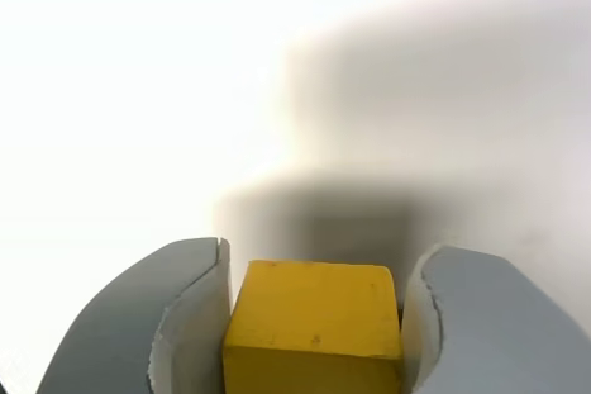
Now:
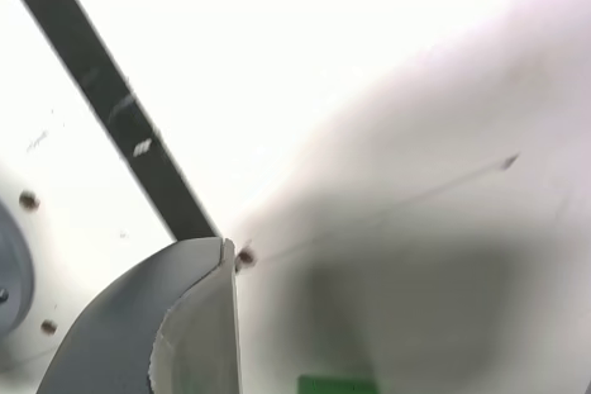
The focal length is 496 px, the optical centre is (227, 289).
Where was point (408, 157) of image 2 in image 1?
out of view
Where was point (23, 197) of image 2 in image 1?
out of view
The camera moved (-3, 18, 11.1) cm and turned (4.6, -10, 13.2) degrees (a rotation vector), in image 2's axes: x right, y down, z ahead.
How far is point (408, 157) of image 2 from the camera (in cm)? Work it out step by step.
In image 1: out of view, so can't triangulate
Estimated depth ≈ 19.2 cm
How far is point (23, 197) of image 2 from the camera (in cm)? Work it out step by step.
In image 1: out of view, so can't triangulate
Estimated depth ≈ 22.6 cm
